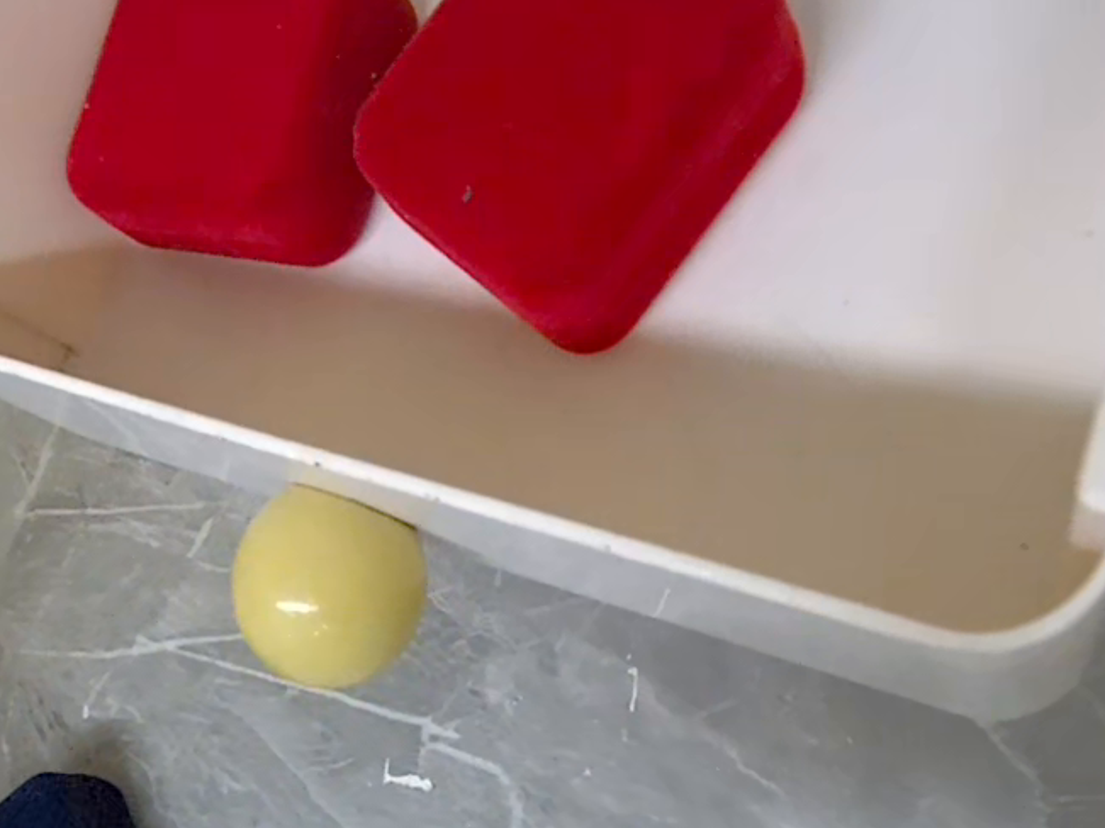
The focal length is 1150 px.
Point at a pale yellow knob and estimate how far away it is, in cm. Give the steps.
Location: (330, 567)
Edge pixels: (235, 562), (418, 623)
Size in pixels = √((418 - 235)² + (623 - 562)²) = 193 px
Physical size ≈ 2.8 cm
Distance = focal length × physical size / size in pixels = 1150 × 2.8 / 193 = 16.7 cm
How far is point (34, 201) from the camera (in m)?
0.221
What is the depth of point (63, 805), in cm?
27.6
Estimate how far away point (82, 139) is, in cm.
21.9
